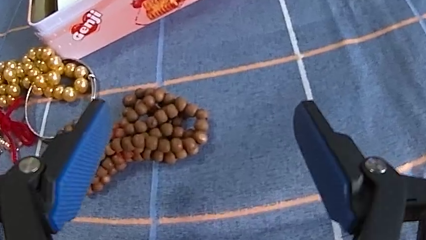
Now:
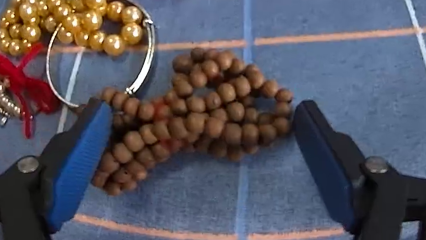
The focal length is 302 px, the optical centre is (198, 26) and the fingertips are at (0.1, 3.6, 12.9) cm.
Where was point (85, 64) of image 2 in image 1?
[52, 109]
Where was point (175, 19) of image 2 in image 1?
[111, 72]
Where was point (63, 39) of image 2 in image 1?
[36, 93]
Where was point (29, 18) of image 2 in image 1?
[11, 79]
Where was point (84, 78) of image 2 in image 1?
[51, 119]
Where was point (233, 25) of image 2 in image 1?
[148, 72]
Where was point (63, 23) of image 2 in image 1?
[35, 82]
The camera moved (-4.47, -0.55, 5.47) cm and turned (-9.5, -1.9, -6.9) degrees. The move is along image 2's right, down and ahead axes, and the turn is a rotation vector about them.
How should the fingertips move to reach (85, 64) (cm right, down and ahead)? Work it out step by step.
Match in image 1: (52, 109)
Lens distortion: too large to triangulate
Depth ~ 15.2 cm
Right of the camera ~ -6.0 cm
Down from the camera ~ 2.0 cm
From the fingertips = (right, down, depth) - fingertips = (-6.0, 2.0, 15.2) - (0.1, 3.6, 12.9) = (-6.1, -1.6, 2.3) cm
If I closed now, would that point be between the fingertips? no
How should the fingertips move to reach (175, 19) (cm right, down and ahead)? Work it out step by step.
Match in image 1: (111, 72)
Lens distortion: too large to triangulate
Depth ~ 15.6 cm
Right of the camera = (x - centre x) * depth / focal length = (175 - 198) * 15.6 / 302 = -1.2 cm
Down from the camera = (y - centre y) * depth / focal length = (19 - 26) * 15.6 / 302 = -0.4 cm
From the fingertips = (right, down, depth) - fingertips = (-1.2, -0.4, 15.6) - (0.1, 3.6, 12.9) = (-1.3, -4.0, 2.7) cm
If I closed now, would that point be between the fingertips? no
